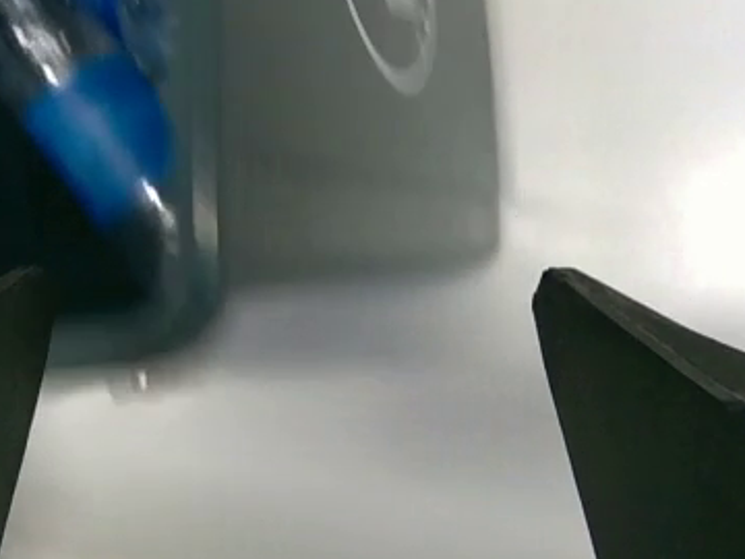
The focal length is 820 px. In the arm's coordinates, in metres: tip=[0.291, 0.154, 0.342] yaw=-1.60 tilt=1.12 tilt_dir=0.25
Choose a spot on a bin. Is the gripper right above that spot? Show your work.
Bin: pixel (344, 50)
Going straight down, the gripper lands at: (605, 306)
Offset right in the image ≈ -0.035 m
Offset up in the image ≈ 0.079 m
Image right, in the arm's axes = (cos(yaw), sin(yaw)) = (cos(-1.60), sin(-1.60)) = (-0.029, -1.000)
Image up, in the arm's axes = (-sin(yaw), cos(yaw)) = (1.000, -0.029)
Move = offset right × image right + offset up × image up = -0.035 × (-0.029, -1.000) + 0.079 × (1.000, -0.029) = (0.080, 0.033) m
New position = tip + move = (0.291, 0.154) + (0.080, 0.033) = (0.371, 0.187) m
Length of the move = √(0.080² + 0.033²) = 0.087 m
Lined up (within 0.02 m)? 0.087 ≥ 0.02, so no
